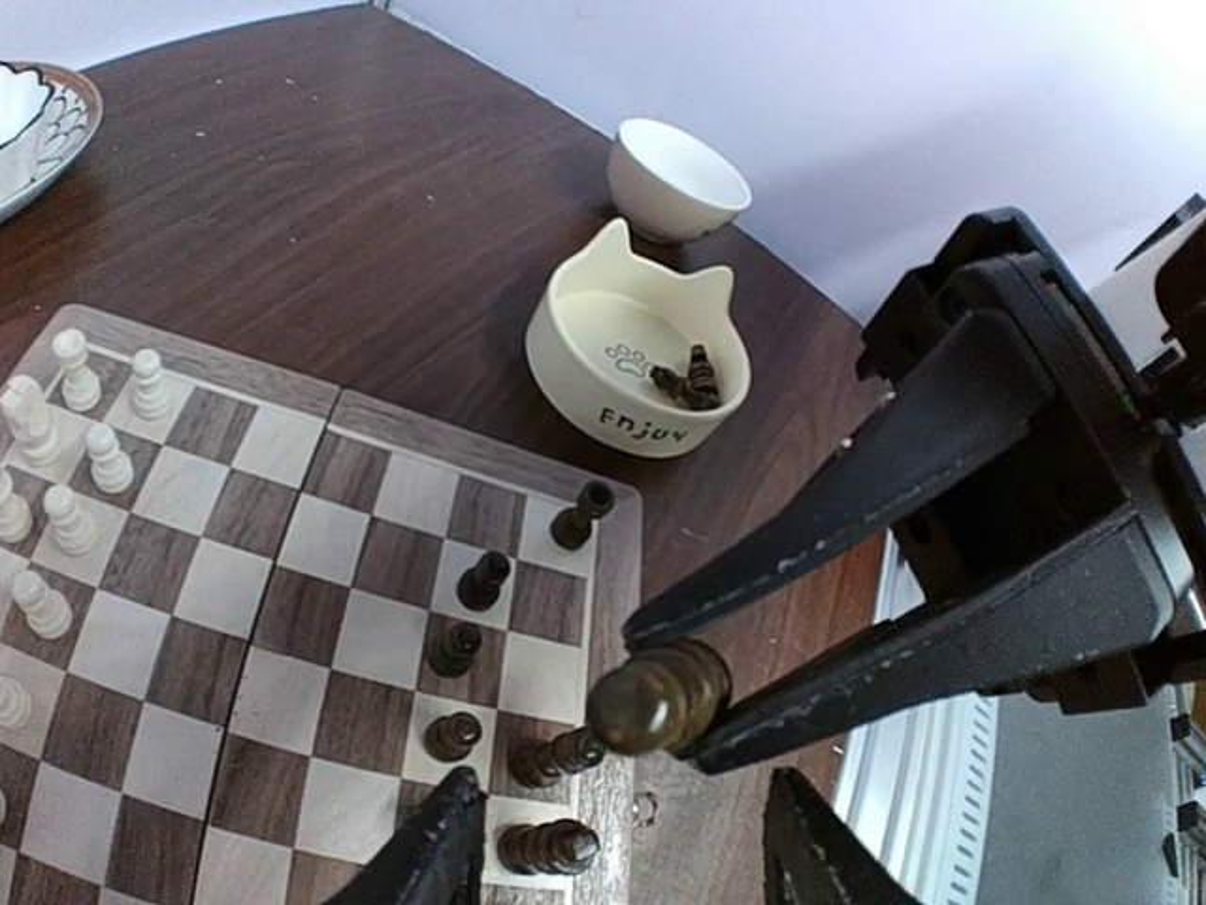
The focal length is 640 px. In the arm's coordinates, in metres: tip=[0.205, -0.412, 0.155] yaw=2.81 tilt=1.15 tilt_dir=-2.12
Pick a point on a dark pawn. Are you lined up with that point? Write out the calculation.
Dark pawn: at (562, 847)
Going straight down, the gripper lands at: (453, 847)
Gap right in the image ≈ 0.015 m
Gap up in the image ≈ -0.002 m
Image right, in the arm's axes = (cos(yaw), sin(yaw)) = (cos(2.81), sin(2.81)) = (-0.946, 0.326)
Image up, in the arm's axes = (-sin(yaw), cos(yaw)) = (-0.326, -0.946)
Move = gap right × image right + gap up × image up = 0.015 × (-0.946, 0.326) + (-0.002) × (-0.326, -0.946) = (-0.014, 0.007) m
New position = tip + move = (0.205, -0.412) + (-0.014, 0.007) = (0.191, -0.405) m
Distance to move = √((-0.014)² + 0.007²) = 0.016 m
Lined up (within 0.02 m)? 0.016 < 0.02, so yes
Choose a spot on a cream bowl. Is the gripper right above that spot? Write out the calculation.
Cream bowl: at (675, 189)
Going straight down, the gripper lands at: (453, 847)
Gap right in the image ≈ 0.070 m
Gap up in the image ≈ 0.392 m
Image right, in the arm's axes = (cos(yaw), sin(yaw)) = (cos(2.81), sin(2.81)) = (-0.946, 0.326)
Image up, in the arm's axes = (-sin(yaw), cos(yaw)) = (-0.326, -0.946)
Move = gap right × image right + gap up × image up = 0.070 × (-0.946, 0.326) + 0.392 × (-0.326, -0.946) = (-0.194, -0.348) m
New position = tip + move = (0.205, -0.412) + (-0.194, -0.348) = (0.011, -0.760) m
Distance to move = √((-0.194)² + (-0.348)²) = 0.398 m
Lined up (within 0.02 m)? 0.398 ≥ 0.02, so no
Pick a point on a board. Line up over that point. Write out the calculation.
Board: at (236, 696)
Going straight down, the gripper lands at: (453, 847)
Gap right in the image ≈ -0.082 m
Gap up in the image ≈ 0.031 m
Image right, in the arm's axes = (cos(yaw), sin(yaw)) = (cos(2.81), sin(2.81)) = (-0.946, 0.326)
Image up, in the arm's axes = (-sin(yaw), cos(yaw)) = (-0.326, -0.946)
Move = gap right × image right + gap up × image up = -0.082 × (-0.946, 0.326) + 0.031 × (-0.326, -0.946) = (0.067, -0.056) m
New position = tip + move = (0.205, -0.412) + (0.067, -0.056) = (0.272, -0.468) m
Distance to move = √(0.067² + (-0.056)²) = 0.087 m
Lined up before moving (within 0.02 m)? 0.087 ≥ 0.02, so no
